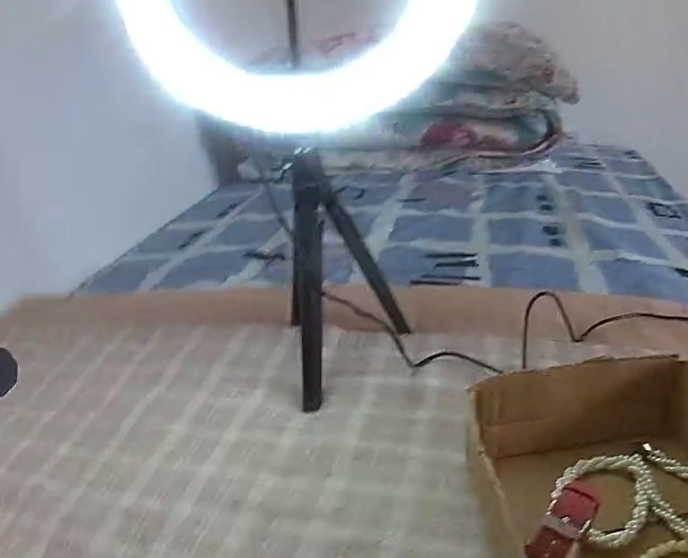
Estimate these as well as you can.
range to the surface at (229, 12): 130.4 cm
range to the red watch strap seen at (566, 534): 21.9 cm
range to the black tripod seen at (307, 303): 43.3 cm
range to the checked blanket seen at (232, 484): 34.7 cm
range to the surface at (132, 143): 96.7 cm
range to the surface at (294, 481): 34.4 cm
